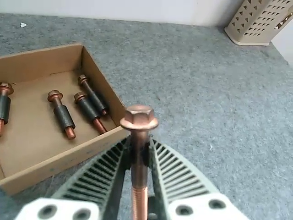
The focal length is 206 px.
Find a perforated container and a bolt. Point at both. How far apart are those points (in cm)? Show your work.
Perforated container: at (260, 21), depth ~ 48.4 cm
Bolt: at (138, 120), depth ~ 10.8 cm
Gap across the image ~ 34.4 cm
Depth gap = 48.4 - 10.8 = 37.6 cm
Total distance = sqrt(gap across the image**2 + depth gap**2) = sqrt(34.4**2 + 37.6**2) = 51.0 cm
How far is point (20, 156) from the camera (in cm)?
24.8
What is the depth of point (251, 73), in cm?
49.6
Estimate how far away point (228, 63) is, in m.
0.489
